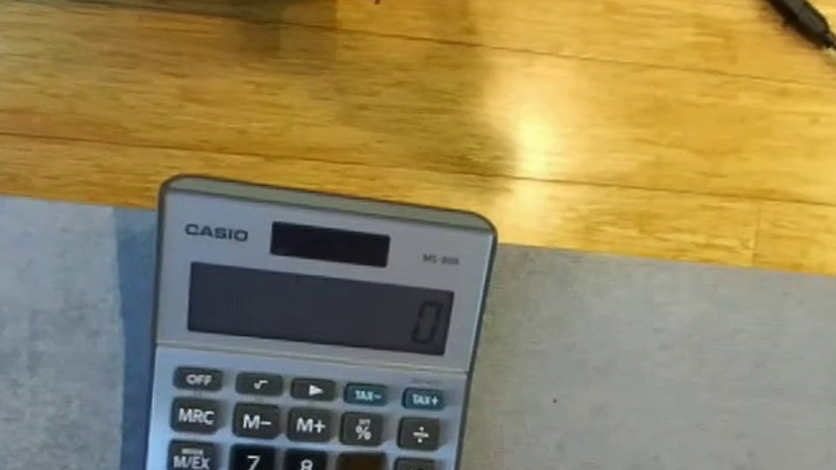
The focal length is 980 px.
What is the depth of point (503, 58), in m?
0.333
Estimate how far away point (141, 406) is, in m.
0.323
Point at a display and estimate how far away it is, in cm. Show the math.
Position in the image: (316, 307)
Opposite edges: (189, 296), (449, 323)
Apparent span = √((449 − 189)² + (323 − 296)²) = 261 px
Real span ≈ 8.2 cm
Depth = focal length × real span / apparent span = 980 × 8.2 / 261 = 30.8 cm
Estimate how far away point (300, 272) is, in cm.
30.5
